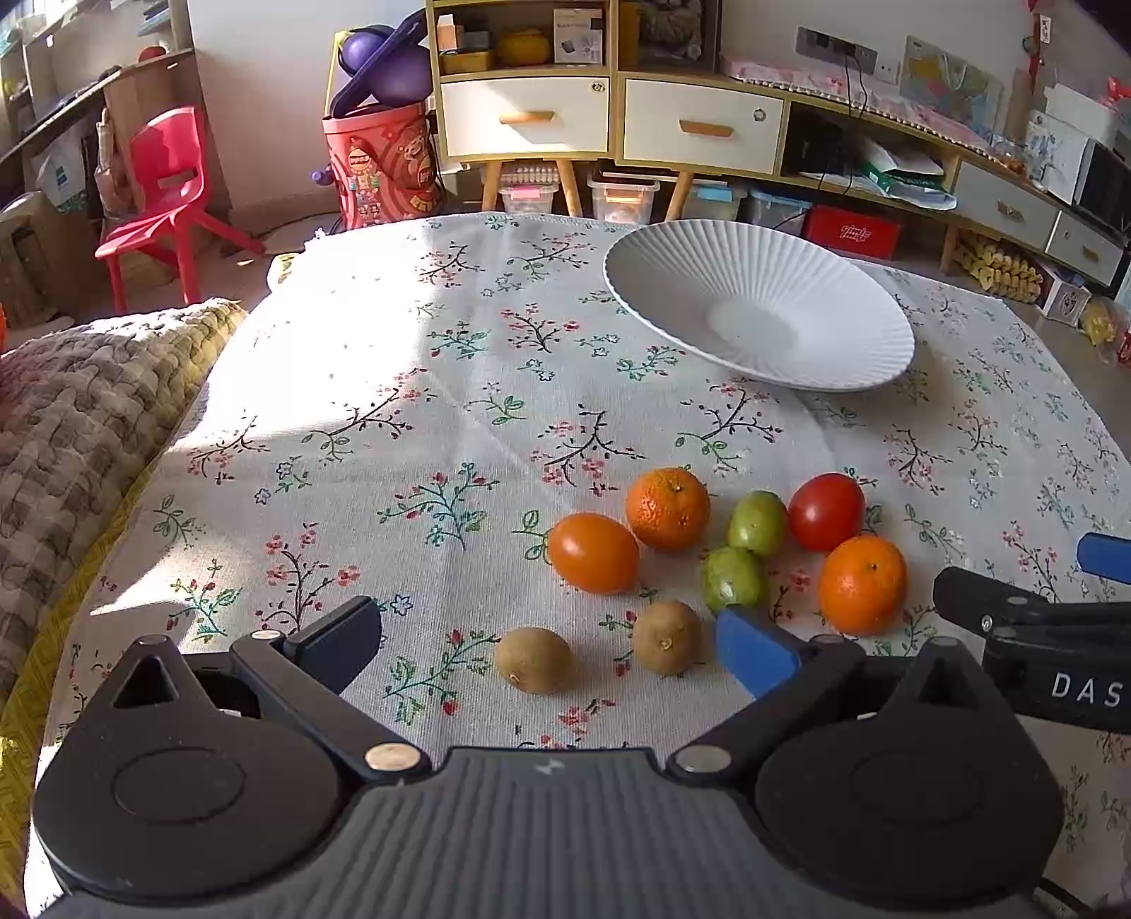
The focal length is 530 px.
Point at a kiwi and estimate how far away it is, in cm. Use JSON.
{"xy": [531, 659], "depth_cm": 17.2}
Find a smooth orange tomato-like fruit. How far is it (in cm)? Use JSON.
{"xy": [594, 553], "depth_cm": 19.5}
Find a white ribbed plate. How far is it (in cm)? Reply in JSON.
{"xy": [768, 305], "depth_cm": 33.9}
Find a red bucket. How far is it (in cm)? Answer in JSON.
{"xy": [382, 164], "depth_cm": 98.7}
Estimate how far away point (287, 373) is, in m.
0.296
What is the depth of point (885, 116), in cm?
82.3
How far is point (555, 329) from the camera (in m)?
0.331
